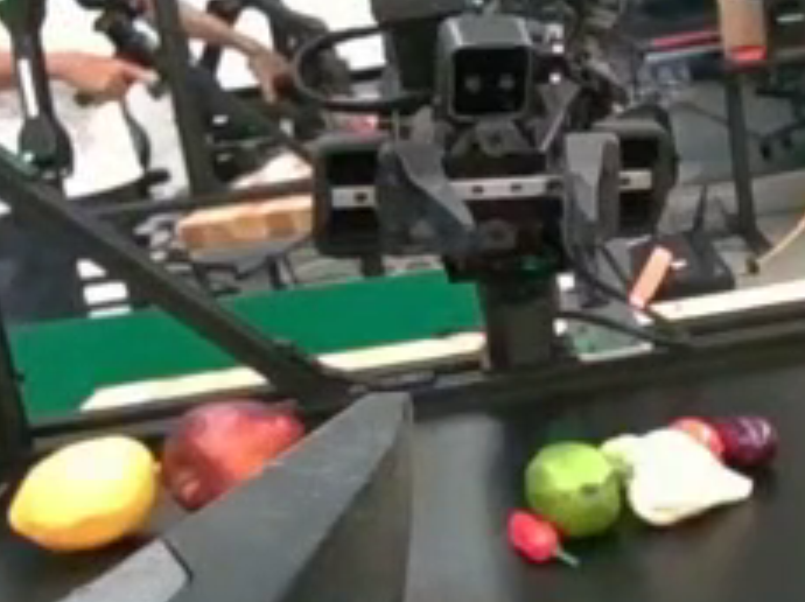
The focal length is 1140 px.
Q: What's the minimum gripper opening that fits around the green lime located at (575,491)? I need it in centimetres. Tell me briefly.
A: The green lime located at (575,491): about 4.6 cm.
